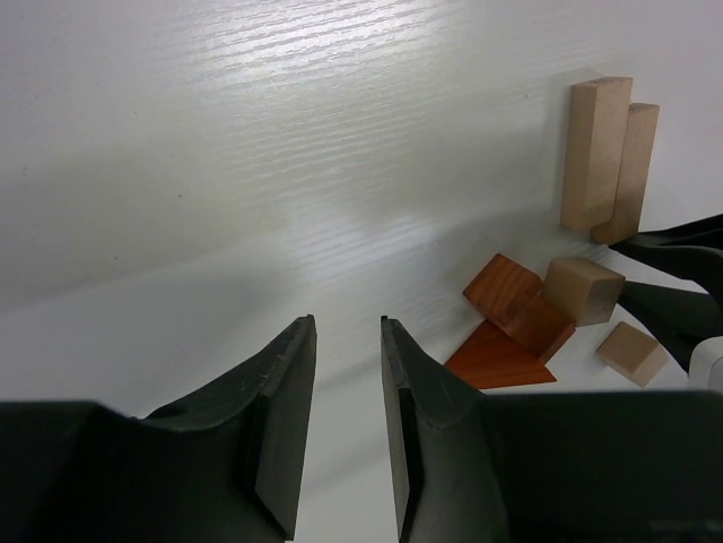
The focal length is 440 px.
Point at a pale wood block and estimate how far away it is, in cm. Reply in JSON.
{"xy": [601, 101], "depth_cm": 20.9}
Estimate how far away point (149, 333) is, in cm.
17.3
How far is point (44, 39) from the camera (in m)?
0.125
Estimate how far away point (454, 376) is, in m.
0.093
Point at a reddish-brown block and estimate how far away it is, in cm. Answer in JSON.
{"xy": [503, 289], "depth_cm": 22.5}
